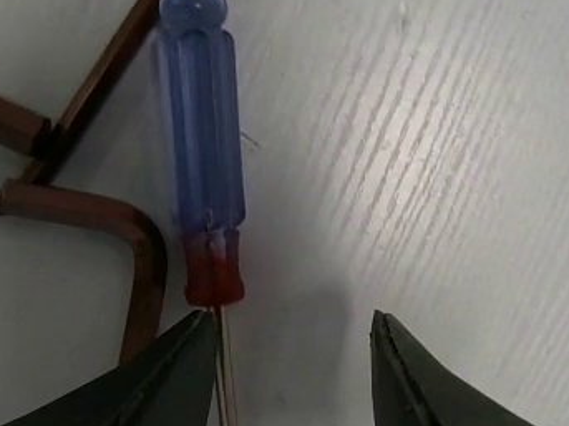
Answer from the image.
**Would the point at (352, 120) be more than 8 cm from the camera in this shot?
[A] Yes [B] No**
[A] Yes

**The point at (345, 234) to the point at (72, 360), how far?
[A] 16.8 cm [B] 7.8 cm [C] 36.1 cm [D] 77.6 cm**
[B] 7.8 cm

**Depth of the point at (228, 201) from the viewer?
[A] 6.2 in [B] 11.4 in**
[A] 6.2 in

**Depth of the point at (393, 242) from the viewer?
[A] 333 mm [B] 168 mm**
[B] 168 mm

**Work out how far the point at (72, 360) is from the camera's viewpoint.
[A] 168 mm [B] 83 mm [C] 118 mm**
[A] 168 mm

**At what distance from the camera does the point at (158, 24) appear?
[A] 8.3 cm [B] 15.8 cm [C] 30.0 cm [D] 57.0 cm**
[B] 15.8 cm

